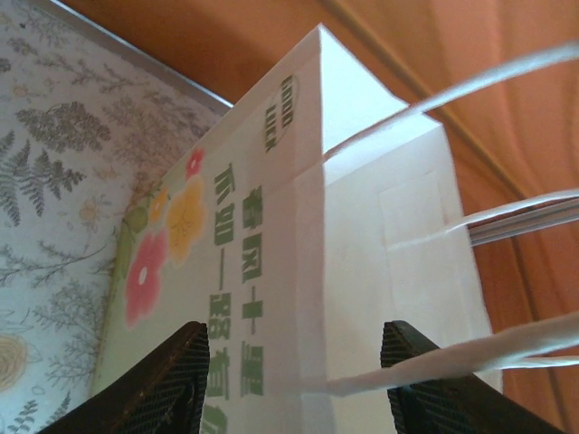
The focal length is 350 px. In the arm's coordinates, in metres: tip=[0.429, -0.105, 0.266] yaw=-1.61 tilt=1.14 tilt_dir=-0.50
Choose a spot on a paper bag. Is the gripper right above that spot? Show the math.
Paper bag: at (266, 241)
Going straight down, the gripper lands at: (56, 377)
Error right in the image ≈ 0.013 m
Error up in the image ≈ 0.042 m
Image right, in the arm's axes = (cos(yaw), sin(yaw)) = (cos(-1.61), sin(-1.61)) = (-0.039, -0.999)
Image up, in the arm's axes = (-sin(yaw), cos(yaw)) = (0.999, -0.039)
Move = error right * image right + error up * image up = 0.013 * (-0.039, -0.999) + 0.042 * (0.999, -0.039) = (0.041, -0.015) m
Target = tip + move = (0.429, -0.105) + (0.041, -0.015) = (0.470, -0.120) m
Length of the move = sqrt(0.041^2 + (-0.015)^2) = 0.044 m
Lined up (within 0.02 m)? 0.044 >= 0.02, so no
